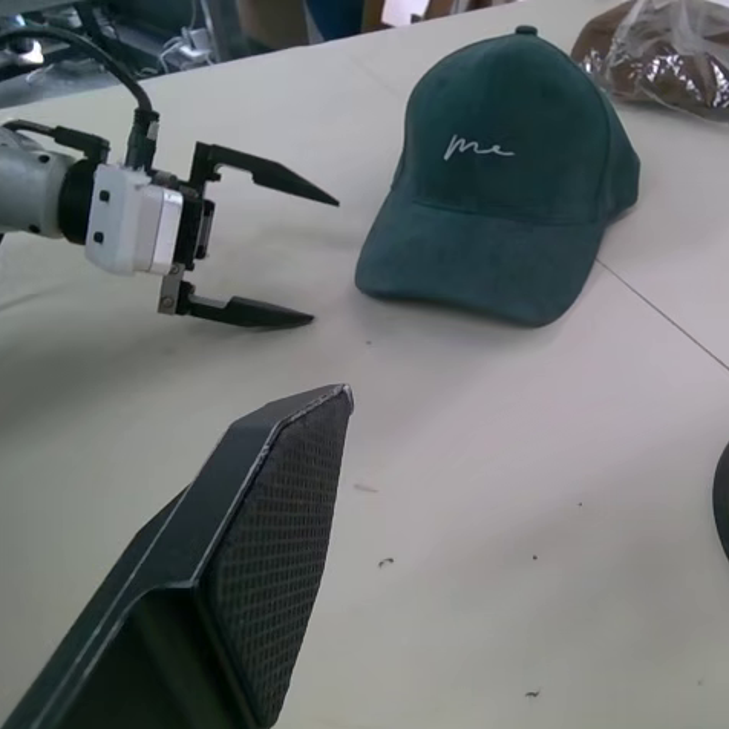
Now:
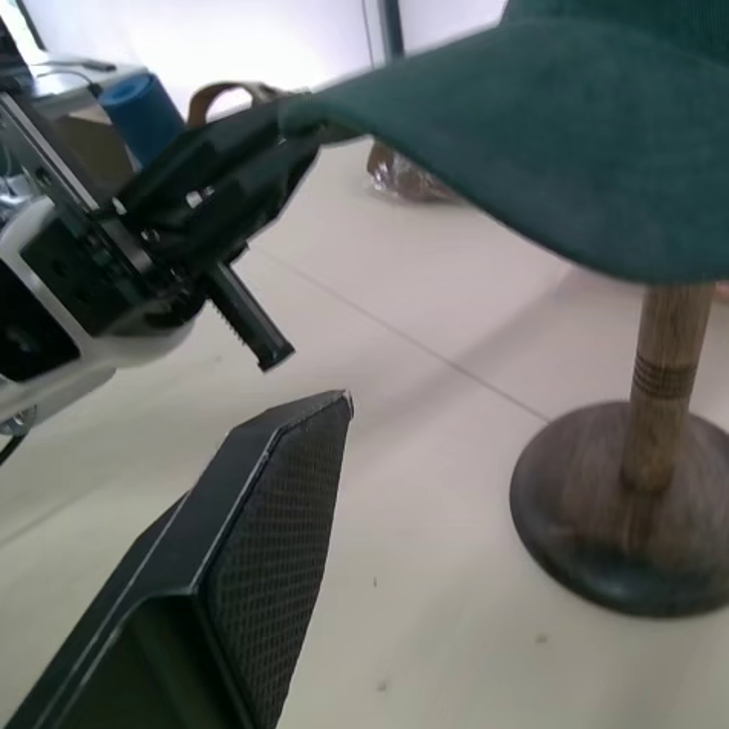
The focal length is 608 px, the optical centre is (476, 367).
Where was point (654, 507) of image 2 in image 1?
out of view
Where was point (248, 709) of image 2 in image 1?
on the gripper
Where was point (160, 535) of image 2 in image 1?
on the gripper
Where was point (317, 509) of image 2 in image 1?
on the gripper
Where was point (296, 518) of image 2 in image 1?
on the gripper
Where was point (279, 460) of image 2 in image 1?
on the gripper
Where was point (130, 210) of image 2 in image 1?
moved
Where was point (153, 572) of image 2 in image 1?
on the gripper
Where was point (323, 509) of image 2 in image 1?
on the gripper
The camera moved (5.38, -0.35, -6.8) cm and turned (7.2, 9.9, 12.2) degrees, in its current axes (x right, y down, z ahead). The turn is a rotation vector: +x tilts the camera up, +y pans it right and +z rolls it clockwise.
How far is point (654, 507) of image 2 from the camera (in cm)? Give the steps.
Match in image 1: out of view, so can't triangulate
Estimated depth ≈ 34.1 cm
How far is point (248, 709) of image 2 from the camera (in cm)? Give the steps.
Match in image 1: it moves with the camera, so can't triangulate
Estimated depth ≈ 6.4 cm
